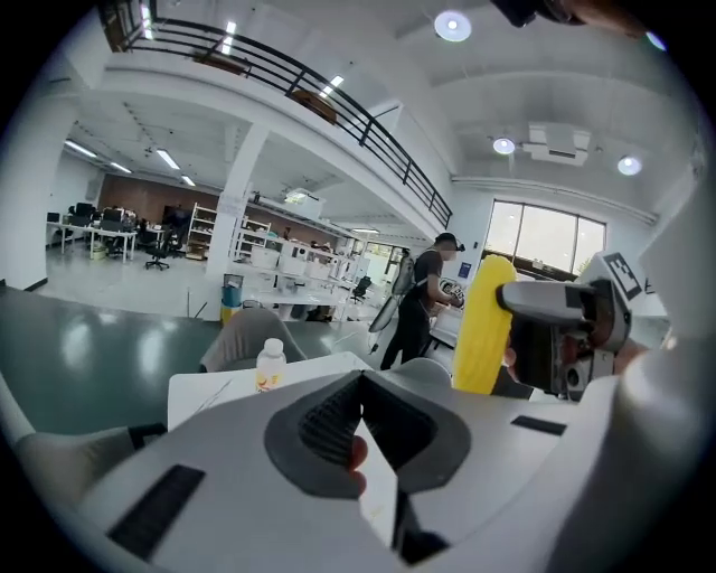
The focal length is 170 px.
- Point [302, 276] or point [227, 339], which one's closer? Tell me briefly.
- The nearer one is point [227, 339].
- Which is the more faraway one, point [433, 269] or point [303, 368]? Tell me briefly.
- The more distant is point [433, 269].
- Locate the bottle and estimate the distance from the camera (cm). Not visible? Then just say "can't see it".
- [269, 366], 32 cm
